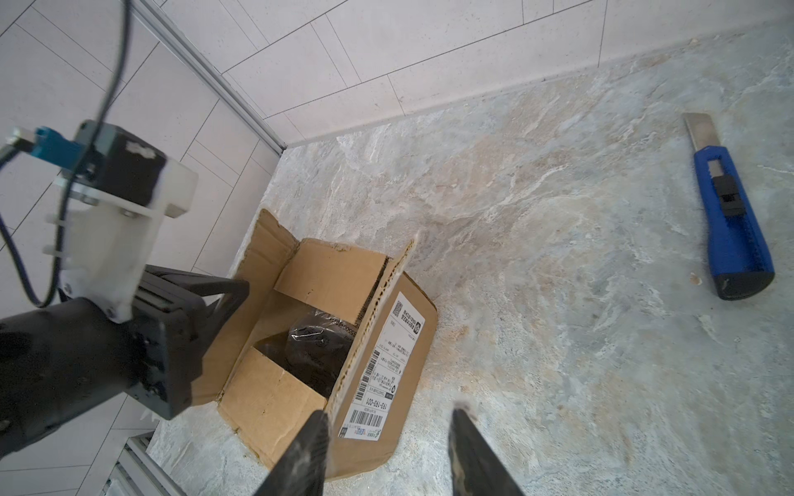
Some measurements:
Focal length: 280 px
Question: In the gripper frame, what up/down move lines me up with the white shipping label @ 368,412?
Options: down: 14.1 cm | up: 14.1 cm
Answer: down: 14.1 cm

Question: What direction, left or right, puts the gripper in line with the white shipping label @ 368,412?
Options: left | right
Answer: left

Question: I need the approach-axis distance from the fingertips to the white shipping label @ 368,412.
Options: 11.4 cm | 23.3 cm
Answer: 11.4 cm

